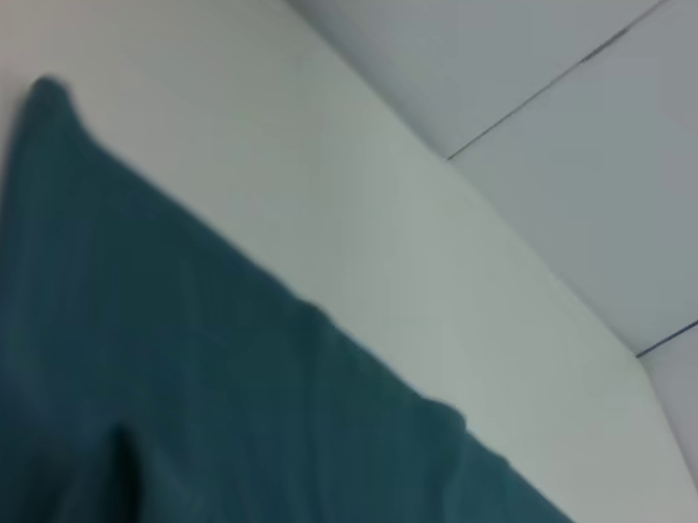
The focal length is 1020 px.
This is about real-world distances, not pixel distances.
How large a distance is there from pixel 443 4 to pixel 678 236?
1.191 ft

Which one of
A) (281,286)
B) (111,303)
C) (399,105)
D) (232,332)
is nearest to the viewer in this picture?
(111,303)

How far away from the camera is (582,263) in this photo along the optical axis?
105.6 cm

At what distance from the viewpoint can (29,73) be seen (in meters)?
0.46

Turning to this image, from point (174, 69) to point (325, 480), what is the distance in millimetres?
258

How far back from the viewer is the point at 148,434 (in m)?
0.37

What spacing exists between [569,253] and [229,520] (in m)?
0.73

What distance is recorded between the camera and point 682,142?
0.98 meters

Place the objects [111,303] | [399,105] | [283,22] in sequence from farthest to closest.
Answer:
[399,105]
[283,22]
[111,303]

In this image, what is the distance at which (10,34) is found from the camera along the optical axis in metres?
0.46

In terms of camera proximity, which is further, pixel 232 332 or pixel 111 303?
pixel 232 332

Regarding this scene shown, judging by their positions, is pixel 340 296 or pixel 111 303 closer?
pixel 111 303

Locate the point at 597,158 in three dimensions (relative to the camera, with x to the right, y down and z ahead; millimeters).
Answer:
(234, -96, 980)

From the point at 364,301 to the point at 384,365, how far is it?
0.171ft

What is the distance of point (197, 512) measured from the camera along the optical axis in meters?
0.31

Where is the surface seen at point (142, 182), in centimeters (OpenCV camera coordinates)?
(-9.5, -3.6, 47.0)

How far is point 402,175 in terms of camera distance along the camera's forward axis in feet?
2.70

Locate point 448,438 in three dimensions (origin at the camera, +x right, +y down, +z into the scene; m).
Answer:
(0.057, 0.102, 0.590)

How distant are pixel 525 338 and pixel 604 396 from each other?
0.15 metres

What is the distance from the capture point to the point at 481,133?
3.116ft

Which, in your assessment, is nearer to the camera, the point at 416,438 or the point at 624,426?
the point at 416,438

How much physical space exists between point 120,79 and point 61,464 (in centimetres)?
25.3

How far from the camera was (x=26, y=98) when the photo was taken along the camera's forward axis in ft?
1.44
